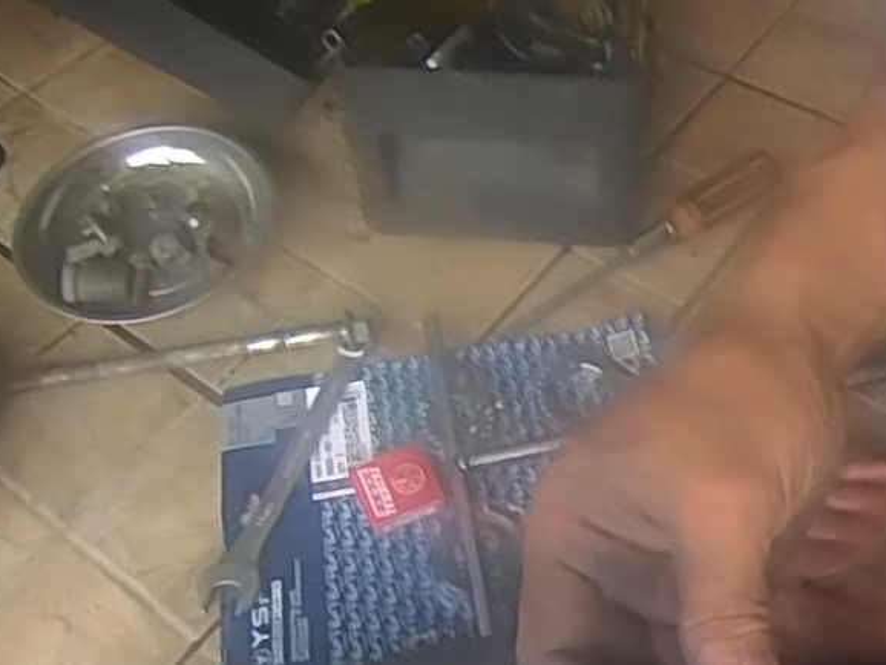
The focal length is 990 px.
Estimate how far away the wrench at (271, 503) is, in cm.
51.0
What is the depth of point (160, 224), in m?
0.57
